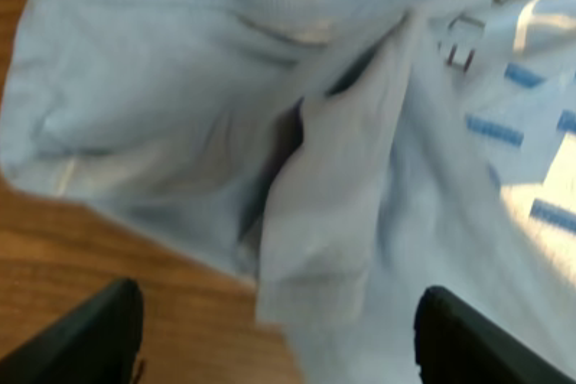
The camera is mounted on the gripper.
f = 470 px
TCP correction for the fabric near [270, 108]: 0.004 m to the left, 0.008 m up
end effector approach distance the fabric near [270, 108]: 0.083 m
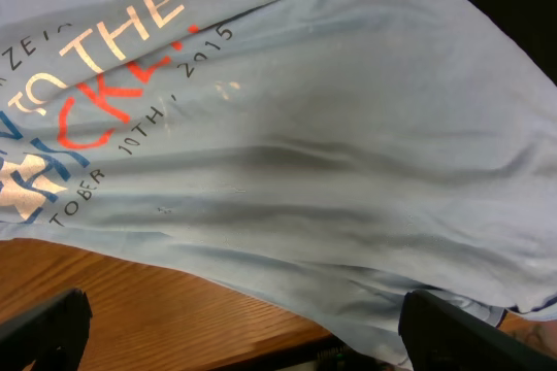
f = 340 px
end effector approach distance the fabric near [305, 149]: 0.208 m
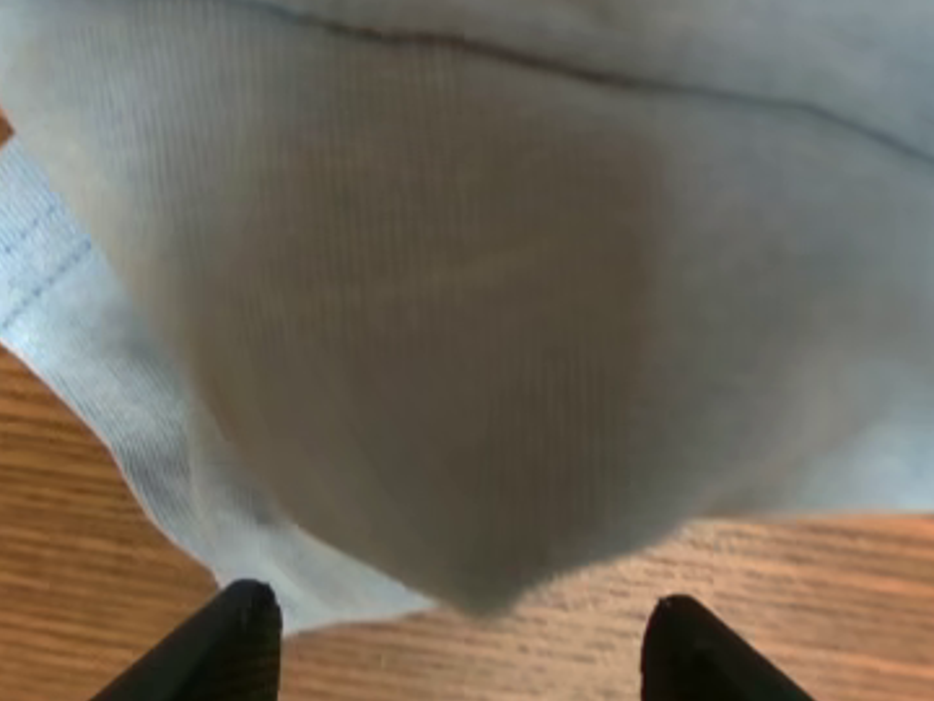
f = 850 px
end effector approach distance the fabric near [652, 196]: 0.020 m
